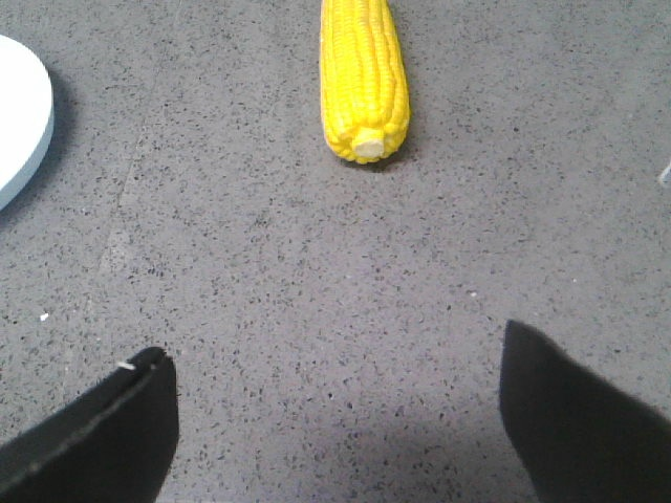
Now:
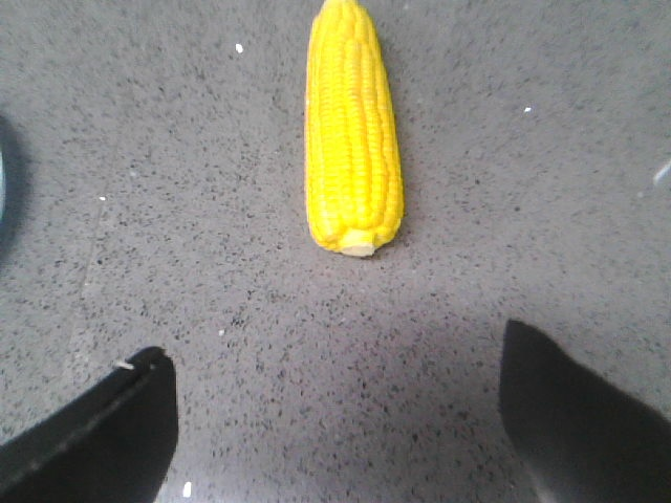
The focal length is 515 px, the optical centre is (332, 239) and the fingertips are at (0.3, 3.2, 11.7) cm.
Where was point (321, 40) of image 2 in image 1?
out of view
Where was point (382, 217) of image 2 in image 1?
[390, 112]
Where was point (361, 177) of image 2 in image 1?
[370, 80]
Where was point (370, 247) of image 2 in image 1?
[380, 146]
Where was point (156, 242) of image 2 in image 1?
[187, 162]
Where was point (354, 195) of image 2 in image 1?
[365, 94]
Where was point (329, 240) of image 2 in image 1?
[343, 139]
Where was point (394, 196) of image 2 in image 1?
[401, 97]
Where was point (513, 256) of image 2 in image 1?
[513, 166]
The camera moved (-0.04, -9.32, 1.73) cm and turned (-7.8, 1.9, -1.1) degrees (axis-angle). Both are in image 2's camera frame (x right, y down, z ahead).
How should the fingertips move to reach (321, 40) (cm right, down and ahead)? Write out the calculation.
Same point in image 1: out of view, so can't triangulate
Depth by eye ≈ 29.9 cm
Right of the camera = (x - centre x) * depth / focal length = (321 - 332) * 29.9 / 515 = -0.6 cm
Down from the camera = (y - centre y) * depth / focal length = (40 - 239) * 29.9 / 515 = -11.6 cm
Offset = (right, down, depth) - fingertips = (-0.6, -11.6, 29.9) - (0.3, 3.2, 11.7) = (-0.9, -14.8, 18.2) cm
Between the fingers? no
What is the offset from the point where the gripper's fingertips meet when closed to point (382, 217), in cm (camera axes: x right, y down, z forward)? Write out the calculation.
Same point in image 1: (390, 112)
Lens distortion: small
With the camera's turn undone = (390, 112) rotated by (7.8, -1.9, 1.1) degrees = (378, 36)
Disparity in y = 36 - 217 = -181 px
Pixels from centre = 36 - 239 = -203 px
Depth = (focal length * move down - pixels from centre * move ahead) / disparity = (515 * (-9.32) - (-203) * 1.73) / (-181) = (-4799.8 - (-351.19)) / (-181) = -4448.61 / (-181) = 24.6 cm
Right of the camera = (x - centre x) * depth / focal length = (382 - 332) * 24.6 / 515 = 2.4 cm
Down from the camera = (y - centre y) * depth / focal length = (217 - 239) * 24.6 / 515 = -1.1 cm
Offset = (right, down, depth) - fingertips = (2.4, -1.1, 24.6) - (0.3, 3.2, 11.7) = (2.1, -4.3, 12.9) cm
Between the fingers? no
